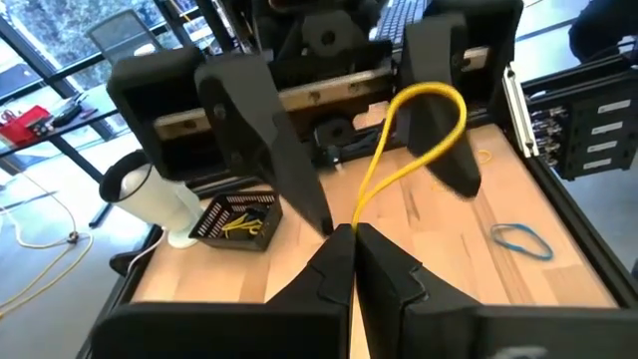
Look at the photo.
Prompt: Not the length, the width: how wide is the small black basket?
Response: 16 cm

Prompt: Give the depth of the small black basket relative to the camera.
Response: 66 cm

